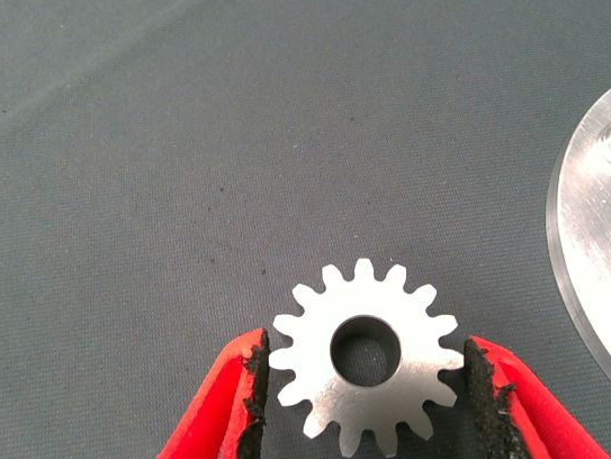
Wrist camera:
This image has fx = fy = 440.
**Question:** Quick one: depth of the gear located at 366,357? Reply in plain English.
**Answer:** The camera is 0.109 meters from the gear located at 366,357.

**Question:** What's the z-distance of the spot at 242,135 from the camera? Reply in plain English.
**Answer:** Looks like 0.142 meters.

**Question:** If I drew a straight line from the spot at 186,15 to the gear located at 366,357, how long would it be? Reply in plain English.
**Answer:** Just about 0.136 meters.

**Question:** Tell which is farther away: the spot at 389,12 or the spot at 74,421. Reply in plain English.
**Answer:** I think the spot at 389,12.

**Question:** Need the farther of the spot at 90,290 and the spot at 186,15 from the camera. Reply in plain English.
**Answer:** That would be the spot at 186,15.

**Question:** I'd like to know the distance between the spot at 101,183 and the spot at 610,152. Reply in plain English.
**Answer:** The distance is about 0.153 meters.

